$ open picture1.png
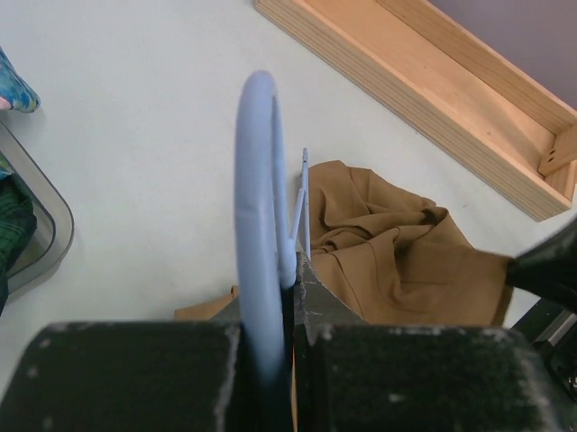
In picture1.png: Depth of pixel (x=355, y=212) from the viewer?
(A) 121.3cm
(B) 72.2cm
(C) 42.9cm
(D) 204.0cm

C

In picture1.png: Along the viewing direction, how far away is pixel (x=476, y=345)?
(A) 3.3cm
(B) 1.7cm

A

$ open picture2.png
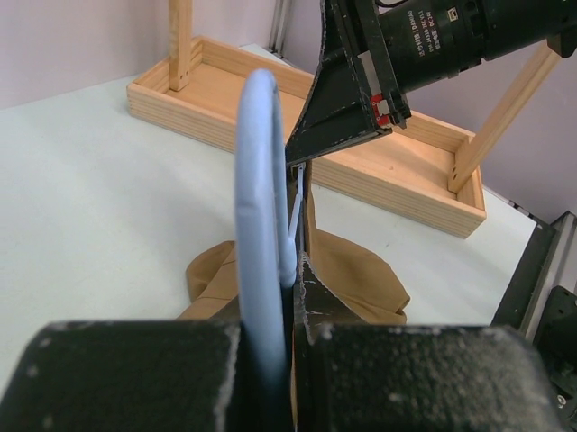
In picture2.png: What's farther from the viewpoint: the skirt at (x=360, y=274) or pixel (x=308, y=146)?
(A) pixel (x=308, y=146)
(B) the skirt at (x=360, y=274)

B

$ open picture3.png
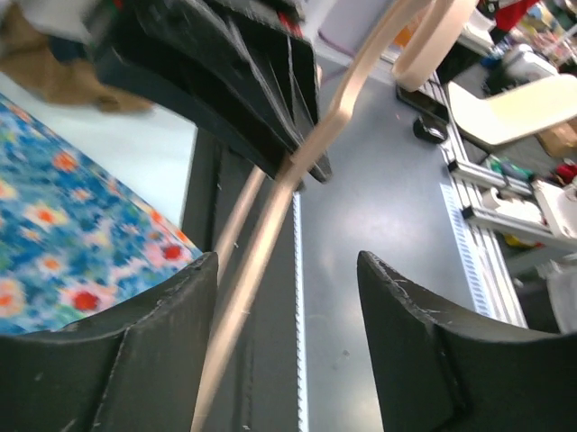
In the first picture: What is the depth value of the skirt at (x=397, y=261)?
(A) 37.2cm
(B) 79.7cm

A

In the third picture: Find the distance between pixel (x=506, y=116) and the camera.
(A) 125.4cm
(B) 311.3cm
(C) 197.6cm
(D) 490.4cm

C

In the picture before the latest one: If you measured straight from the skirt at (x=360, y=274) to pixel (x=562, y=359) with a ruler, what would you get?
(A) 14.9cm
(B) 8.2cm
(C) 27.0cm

C

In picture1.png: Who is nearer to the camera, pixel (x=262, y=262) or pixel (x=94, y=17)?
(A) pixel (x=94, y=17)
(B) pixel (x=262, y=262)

B

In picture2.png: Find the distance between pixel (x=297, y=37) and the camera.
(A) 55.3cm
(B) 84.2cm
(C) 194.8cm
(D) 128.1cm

B

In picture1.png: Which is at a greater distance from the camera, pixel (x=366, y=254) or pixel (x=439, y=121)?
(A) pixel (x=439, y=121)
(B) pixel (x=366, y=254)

A

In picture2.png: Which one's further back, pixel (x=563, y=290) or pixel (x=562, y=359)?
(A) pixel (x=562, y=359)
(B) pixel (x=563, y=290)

B

